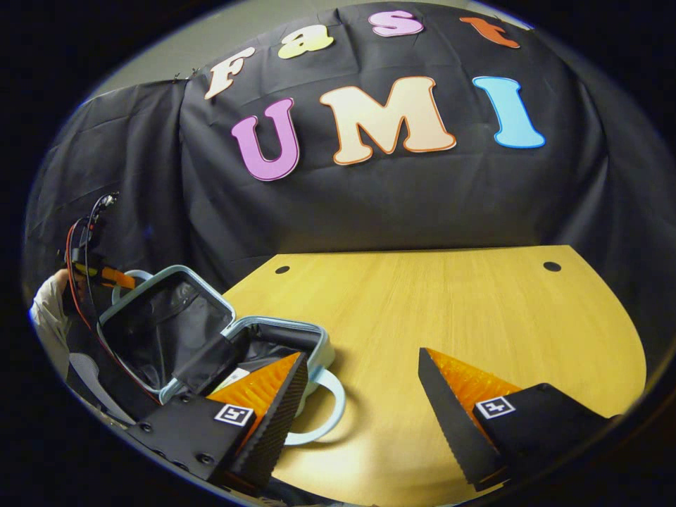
### Tell me how far into the scene the point at (290,323) sits, measured from the camera.
Options: 33 in | 15 in
15 in

### Depth estimate for the point at (234,253), please.
Options: 19 in | 37 in
37 in

### Which is farther away in this picture, the point at (219,341) or the point at (331,408)?
Options: the point at (219,341) | the point at (331,408)
the point at (219,341)

### Tell me whether the point at (458,231) is closer to the camera than the point at (207,140).
Options: Yes | No
Yes

### More than 63 in between the camera and the point at (440,239)?
Options: Yes | No
No

### The point at (440,239) to the point at (234,253), how far?
Options: 33 in | 19 in
33 in

